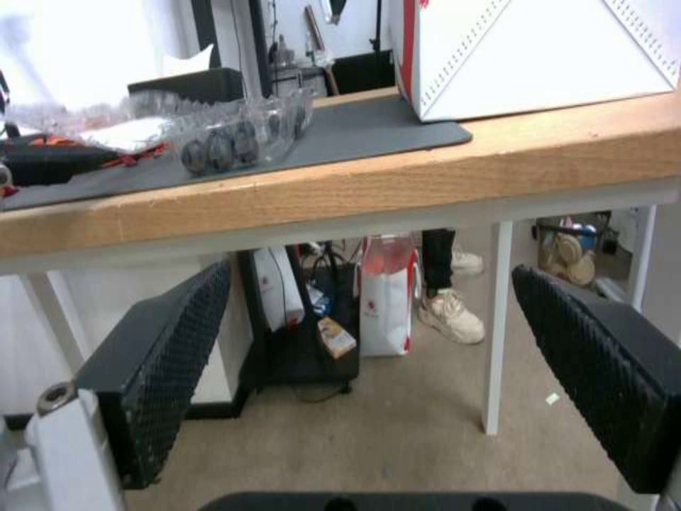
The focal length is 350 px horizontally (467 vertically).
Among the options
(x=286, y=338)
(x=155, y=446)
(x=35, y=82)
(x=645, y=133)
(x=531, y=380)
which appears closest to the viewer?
(x=155, y=446)

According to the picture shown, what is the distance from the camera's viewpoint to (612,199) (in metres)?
0.207

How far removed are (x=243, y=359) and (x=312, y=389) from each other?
0.875ft

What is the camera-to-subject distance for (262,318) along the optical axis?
4.019ft

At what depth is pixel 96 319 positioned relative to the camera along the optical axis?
1.095m

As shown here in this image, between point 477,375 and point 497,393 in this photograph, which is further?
point 477,375

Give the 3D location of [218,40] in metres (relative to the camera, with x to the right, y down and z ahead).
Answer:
(-0.366, -0.481, 1.011)

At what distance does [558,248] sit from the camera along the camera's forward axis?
1.355 meters

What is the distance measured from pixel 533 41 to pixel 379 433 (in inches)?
36.52

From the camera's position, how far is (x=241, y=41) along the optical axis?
122.9 cm

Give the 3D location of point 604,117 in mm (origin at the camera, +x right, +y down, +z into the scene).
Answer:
(178, -71, 232)

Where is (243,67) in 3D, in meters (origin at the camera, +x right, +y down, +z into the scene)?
(-0.361, -0.520, 1.250)

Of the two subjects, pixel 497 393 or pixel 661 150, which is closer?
pixel 661 150

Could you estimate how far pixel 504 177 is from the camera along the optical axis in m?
0.204

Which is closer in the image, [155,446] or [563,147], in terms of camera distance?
[155,446]

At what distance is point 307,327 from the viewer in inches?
53.53

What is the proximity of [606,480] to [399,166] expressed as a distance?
98.5 centimetres

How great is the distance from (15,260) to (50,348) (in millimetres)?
1141

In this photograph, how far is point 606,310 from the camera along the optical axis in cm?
9.1

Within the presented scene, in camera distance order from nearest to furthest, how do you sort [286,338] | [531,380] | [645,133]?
1. [645,133]
2. [531,380]
3. [286,338]

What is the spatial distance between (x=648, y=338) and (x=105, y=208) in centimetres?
28.3

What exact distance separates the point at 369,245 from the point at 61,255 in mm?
1067

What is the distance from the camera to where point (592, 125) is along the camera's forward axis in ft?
0.725
